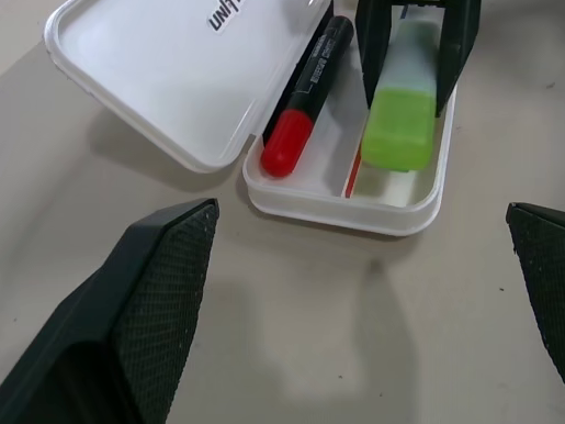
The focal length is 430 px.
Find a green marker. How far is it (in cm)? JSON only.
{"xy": [404, 109], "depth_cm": 17.4}
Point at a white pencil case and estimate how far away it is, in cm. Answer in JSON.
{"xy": [182, 43], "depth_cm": 19.0}
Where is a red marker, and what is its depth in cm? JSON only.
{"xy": [305, 104], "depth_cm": 20.5}
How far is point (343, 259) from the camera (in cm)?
17.5
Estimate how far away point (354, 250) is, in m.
0.176
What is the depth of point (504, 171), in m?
0.189
